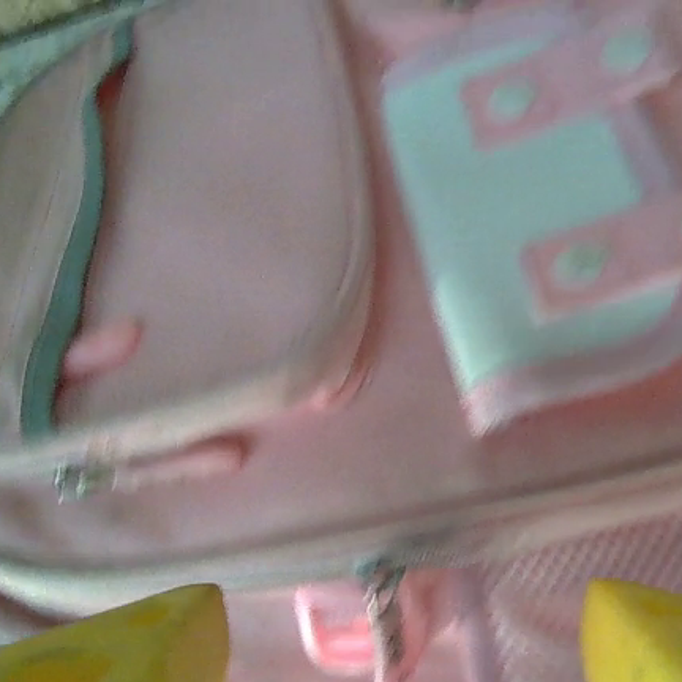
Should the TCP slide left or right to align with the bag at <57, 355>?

left

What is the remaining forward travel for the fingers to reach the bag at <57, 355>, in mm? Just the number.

90

